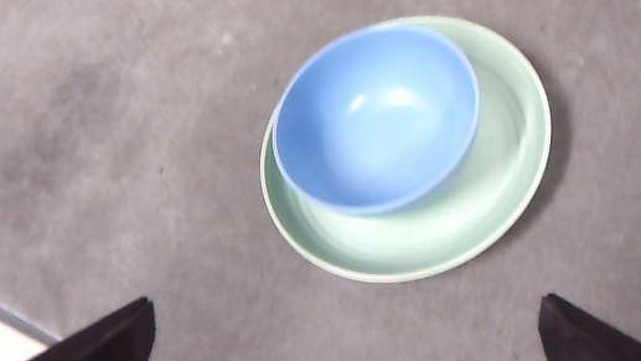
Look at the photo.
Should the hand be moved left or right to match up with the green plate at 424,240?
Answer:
right
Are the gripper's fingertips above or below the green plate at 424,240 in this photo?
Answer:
The gripper's fingertips appear below the green plate at 424,240 in the photo.
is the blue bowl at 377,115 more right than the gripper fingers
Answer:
Yes
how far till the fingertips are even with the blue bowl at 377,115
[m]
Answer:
Something like 0.301 meters.
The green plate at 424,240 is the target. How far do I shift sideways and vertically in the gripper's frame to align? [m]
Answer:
It's 0.050 meters right and 0.097 meters down in the gripper's frame.
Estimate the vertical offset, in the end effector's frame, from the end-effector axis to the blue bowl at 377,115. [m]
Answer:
The gripper's vertical error to the blue bowl at 377,115, expressed in its own frame, is 0.034 meters down.
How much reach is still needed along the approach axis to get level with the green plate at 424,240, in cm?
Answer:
I'd say 22.1 centimeters.
